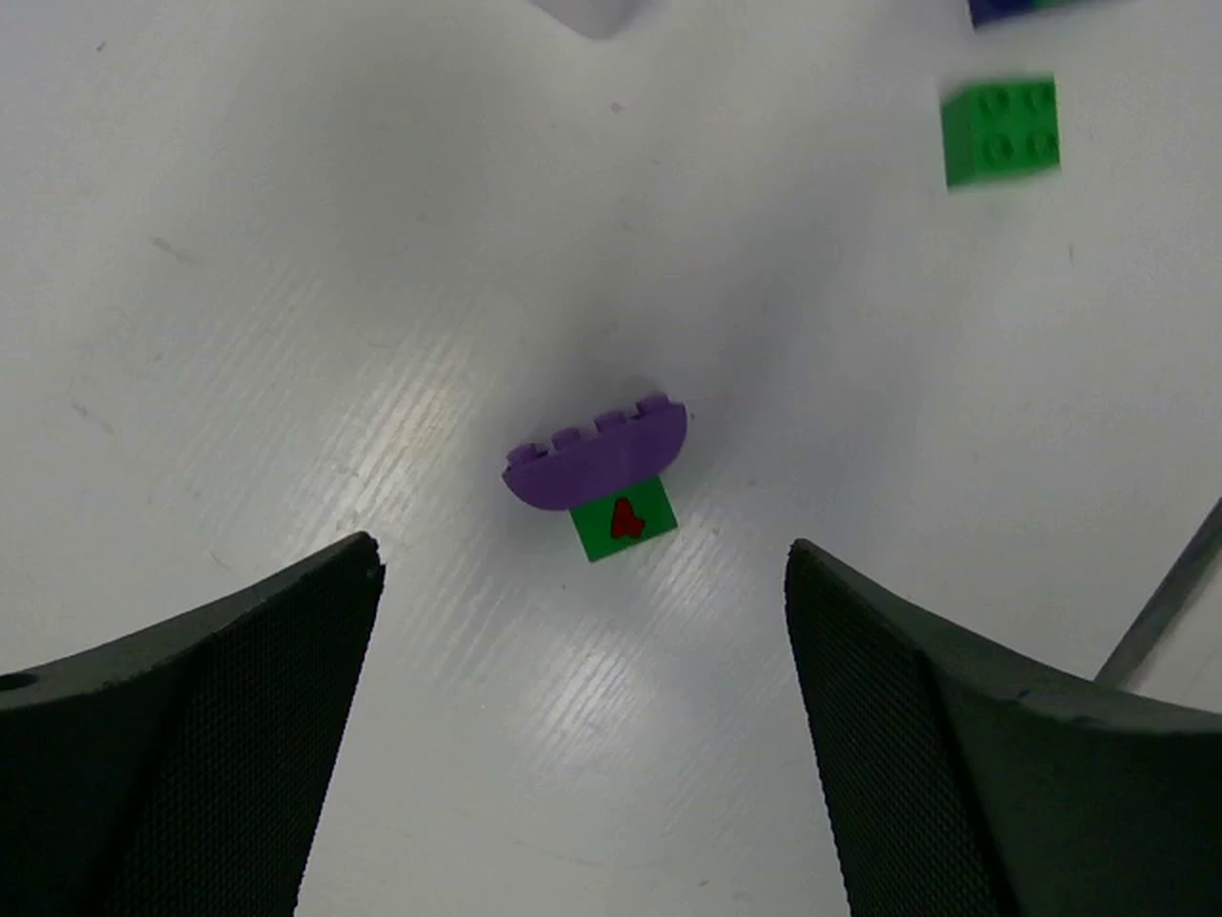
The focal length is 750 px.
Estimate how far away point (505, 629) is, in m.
0.277
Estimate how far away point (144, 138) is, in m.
0.250
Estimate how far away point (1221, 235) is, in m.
0.281
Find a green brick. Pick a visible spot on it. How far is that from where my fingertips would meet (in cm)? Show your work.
Where the fingertips would meet: at (578, 552), depth ≈ 14.9 cm
Green brick: at (999, 125), depth ≈ 25.3 cm
Ahead = object depth − fingertip depth = 25.3 − 14.9 = 10.4 cm
Right of the fingertips ≈ 14.0 cm
Down from the fingertips ≈ -13.3 cm
Total distance = √(ahead² + right² + down²) = √(10.4² + 14.0² + (-13.3)²) = 21.9 cm
